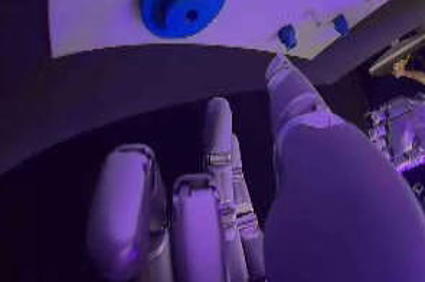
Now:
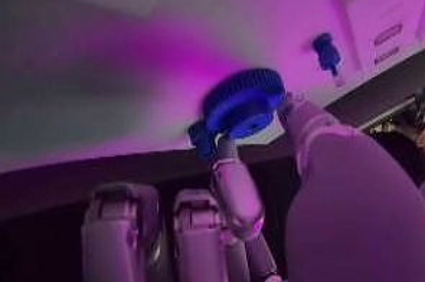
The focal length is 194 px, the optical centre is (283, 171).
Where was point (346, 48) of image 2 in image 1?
out of view
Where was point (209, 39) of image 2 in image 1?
out of view
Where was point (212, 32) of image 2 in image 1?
out of view
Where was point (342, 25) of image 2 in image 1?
out of view
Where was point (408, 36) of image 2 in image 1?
out of view
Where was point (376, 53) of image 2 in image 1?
out of view
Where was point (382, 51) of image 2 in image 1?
out of view
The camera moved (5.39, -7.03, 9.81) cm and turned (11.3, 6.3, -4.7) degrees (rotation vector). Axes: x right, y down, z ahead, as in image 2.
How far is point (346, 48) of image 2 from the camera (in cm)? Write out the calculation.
Same point in image 1: out of view, so can't triangulate
Depth by eye ≈ 12.7 cm
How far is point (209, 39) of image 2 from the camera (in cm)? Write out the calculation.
Same point in image 1: out of view, so can't triangulate
Depth by eye ≈ 7.5 cm
